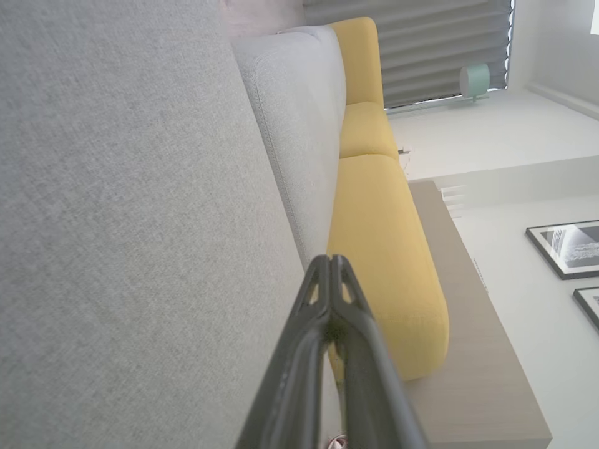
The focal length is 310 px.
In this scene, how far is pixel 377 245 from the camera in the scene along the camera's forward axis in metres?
0.962

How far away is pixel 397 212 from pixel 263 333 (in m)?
0.922

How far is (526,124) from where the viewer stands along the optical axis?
2289 millimetres

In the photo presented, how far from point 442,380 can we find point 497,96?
335.8 centimetres

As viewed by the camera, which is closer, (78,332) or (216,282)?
(78,332)

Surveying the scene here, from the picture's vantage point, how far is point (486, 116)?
265.1 cm

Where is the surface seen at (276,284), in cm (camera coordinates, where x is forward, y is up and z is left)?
(35.3, -6.9, 2.6)

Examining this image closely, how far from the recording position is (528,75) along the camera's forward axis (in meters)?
3.089

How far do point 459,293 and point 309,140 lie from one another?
849mm

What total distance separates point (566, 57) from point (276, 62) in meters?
3.313

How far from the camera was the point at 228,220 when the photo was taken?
26.8 centimetres

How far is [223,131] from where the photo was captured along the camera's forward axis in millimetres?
290

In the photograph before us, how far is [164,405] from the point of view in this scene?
176 millimetres

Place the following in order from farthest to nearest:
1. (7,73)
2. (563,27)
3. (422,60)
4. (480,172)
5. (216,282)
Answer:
1. (422,60)
2. (563,27)
3. (480,172)
4. (216,282)
5. (7,73)

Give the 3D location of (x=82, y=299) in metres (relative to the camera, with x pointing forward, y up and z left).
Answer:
(0.141, -0.034, 0.097)

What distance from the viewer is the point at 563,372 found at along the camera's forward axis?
968 mm

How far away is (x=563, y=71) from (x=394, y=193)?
2.775 m

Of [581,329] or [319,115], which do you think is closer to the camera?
[319,115]

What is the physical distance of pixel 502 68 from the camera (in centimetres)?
318.9

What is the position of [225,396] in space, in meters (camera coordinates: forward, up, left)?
(0.230, -0.131, 0.056)

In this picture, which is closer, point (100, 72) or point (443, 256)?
point (100, 72)

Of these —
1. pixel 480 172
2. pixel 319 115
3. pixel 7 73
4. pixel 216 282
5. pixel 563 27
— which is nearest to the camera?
pixel 7 73

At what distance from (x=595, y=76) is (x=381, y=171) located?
7.680ft
